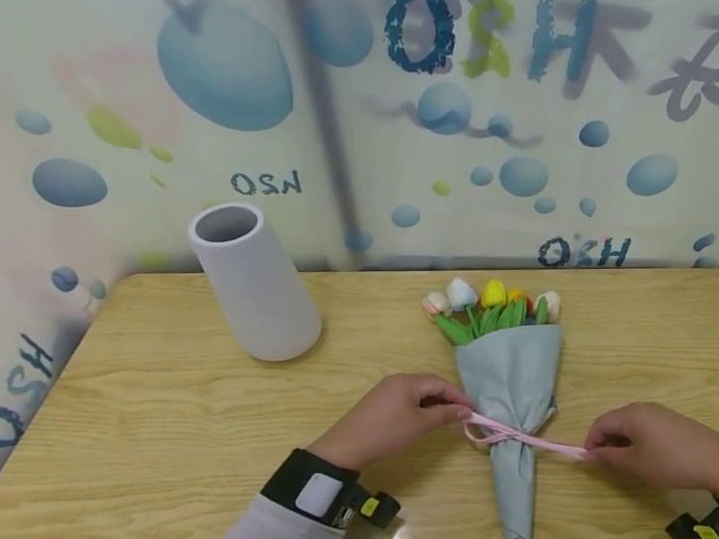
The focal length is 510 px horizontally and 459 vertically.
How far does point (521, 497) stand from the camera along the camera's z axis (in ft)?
1.398

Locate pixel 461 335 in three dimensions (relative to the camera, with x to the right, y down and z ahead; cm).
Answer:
(11.8, 8.5, 57.6)

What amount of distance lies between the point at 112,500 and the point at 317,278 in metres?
0.354

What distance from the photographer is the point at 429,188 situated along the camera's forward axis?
628 mm

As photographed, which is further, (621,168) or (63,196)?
(63,196)

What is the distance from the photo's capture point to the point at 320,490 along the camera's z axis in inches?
15.40

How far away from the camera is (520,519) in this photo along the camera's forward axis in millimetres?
417

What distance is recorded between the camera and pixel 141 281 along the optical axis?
76.1 centimetres

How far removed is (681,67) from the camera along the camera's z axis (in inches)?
18.42

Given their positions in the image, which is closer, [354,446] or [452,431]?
[354,446]

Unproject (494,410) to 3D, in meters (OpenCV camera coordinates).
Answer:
(0.133, 0.157, 0.484)

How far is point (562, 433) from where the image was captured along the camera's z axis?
484 mm

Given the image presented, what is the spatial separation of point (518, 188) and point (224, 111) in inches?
13.08

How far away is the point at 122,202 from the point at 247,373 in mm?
274

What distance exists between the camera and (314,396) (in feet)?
1.891

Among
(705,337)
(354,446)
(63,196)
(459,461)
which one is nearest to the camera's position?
(354,446)

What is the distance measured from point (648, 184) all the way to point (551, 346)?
0.253 metres

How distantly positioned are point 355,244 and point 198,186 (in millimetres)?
197

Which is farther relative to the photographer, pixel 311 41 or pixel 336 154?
pixel 336 154

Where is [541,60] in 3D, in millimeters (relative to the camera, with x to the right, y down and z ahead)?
(176, -227, 489)

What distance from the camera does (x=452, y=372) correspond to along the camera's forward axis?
567 millimetres

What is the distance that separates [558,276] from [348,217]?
0.299m

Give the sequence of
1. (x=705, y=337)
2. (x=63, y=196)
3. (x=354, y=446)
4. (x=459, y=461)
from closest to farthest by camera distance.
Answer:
(x=354, y=446) < (x=459, y=461) < (x=705, y=337) < (x=63, y=196)
